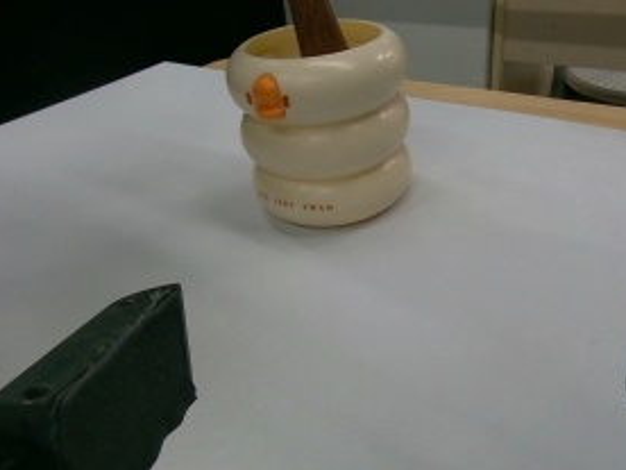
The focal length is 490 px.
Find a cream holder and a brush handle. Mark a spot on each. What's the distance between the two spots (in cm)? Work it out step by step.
Cream holder: pixel (325, 119), depth: about 25.8 cm
Brush handle: pixel (323, 37), depth: about 27.4 cm
Difference in the image plane: about 5.1 cm
Depth difference = 27.4 - 25.8 = 1.6 cm
Straight-line distance = sqrt(difference in the image plane^2 + depth difference^2) = sqrt(5.1^2 + 1.6^2) = 5.3 cm
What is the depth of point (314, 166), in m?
0.27
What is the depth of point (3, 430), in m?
0.06
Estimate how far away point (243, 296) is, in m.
0.26
